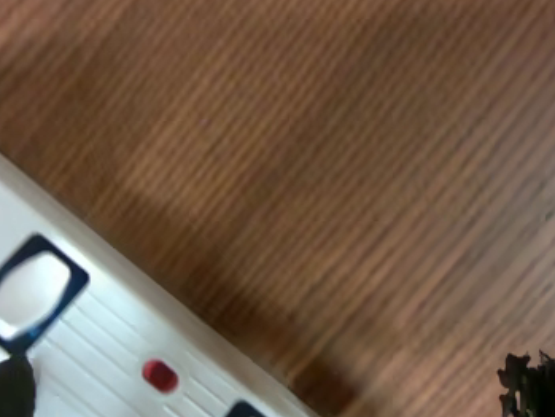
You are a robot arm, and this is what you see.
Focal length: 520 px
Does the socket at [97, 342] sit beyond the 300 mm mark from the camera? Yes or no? No.
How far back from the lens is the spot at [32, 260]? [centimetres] 10.5 cm.
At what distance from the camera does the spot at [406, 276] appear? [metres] 0.126 m.
